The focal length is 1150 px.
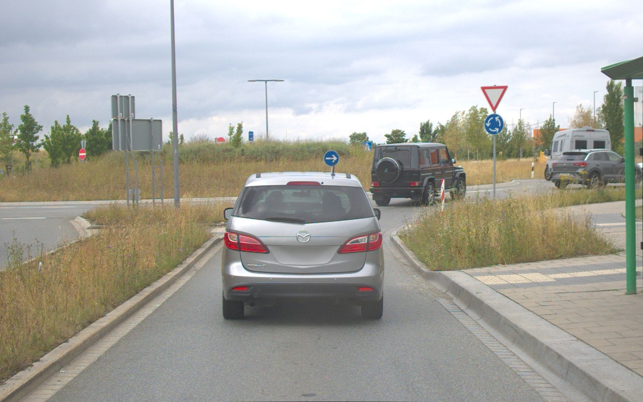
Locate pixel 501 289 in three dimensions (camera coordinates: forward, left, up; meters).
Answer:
(13.99, -2.22, -1.12)

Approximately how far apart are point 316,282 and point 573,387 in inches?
149

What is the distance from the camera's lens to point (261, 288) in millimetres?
11572

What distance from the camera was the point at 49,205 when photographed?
135 feet

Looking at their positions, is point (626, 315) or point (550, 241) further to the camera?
point (550, 241)

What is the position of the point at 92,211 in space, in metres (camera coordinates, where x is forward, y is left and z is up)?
(37.12, 7.35, -0.47)

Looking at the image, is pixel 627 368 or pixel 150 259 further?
pixel 150 259

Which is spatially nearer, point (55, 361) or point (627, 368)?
point (627, 368)

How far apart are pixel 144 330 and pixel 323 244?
2.00m

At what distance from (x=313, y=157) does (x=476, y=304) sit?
36342 millimetres

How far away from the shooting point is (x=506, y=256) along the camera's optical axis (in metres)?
17.6

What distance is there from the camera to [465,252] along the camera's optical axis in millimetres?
19044

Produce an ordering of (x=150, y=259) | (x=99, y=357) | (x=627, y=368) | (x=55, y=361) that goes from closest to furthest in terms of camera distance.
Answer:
(x=627, y=368) < (x=55, y=361) < (x=99, y=357) < (x=150, y=259)

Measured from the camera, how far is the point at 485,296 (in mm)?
13285

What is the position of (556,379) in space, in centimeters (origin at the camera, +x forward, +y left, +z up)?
(876, -181, -138)

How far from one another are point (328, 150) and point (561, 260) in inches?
1309

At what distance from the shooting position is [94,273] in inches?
562

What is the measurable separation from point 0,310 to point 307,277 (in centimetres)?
323

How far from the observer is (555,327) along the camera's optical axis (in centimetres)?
1044

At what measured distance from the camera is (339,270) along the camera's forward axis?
11657 mm

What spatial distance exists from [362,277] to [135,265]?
3888 mm

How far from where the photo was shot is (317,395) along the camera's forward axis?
8147mm

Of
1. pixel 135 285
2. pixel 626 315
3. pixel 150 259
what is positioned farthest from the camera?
pixel 150 259
